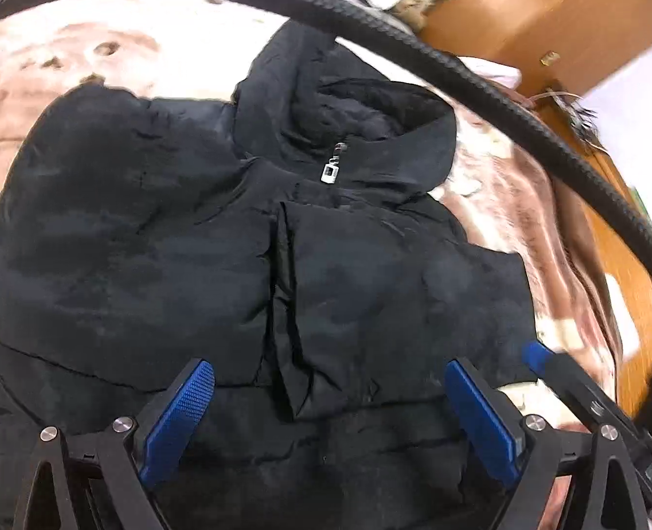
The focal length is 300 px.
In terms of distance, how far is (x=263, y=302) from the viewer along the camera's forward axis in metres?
0.178

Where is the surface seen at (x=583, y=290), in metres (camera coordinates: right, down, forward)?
(0.643, 0.056, 0.551)

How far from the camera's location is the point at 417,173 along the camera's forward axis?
12.14 inches

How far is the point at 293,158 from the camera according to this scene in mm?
262

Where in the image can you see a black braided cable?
[495,102]

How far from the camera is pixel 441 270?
232mm

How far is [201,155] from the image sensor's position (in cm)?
16.4

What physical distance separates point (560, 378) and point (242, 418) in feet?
0.574

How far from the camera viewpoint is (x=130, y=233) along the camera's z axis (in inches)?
5.58

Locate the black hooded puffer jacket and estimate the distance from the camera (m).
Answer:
(187,236), 0.159 m

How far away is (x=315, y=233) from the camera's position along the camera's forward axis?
183mm

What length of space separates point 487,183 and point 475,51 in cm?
82.7

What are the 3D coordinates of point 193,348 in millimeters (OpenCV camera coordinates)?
(-74, 46, 153)

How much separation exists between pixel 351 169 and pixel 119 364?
0.255m

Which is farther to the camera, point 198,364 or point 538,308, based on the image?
point 538,308

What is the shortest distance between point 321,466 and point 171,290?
0.496 feet

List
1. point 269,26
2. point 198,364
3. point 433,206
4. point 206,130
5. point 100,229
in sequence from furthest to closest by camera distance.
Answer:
point 269,26 > point 433,206 > point 206,130 > point 100,229 > point 198,364

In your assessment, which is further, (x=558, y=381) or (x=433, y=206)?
(x=433, y=206)

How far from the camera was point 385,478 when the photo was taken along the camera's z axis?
18.8 centimetres
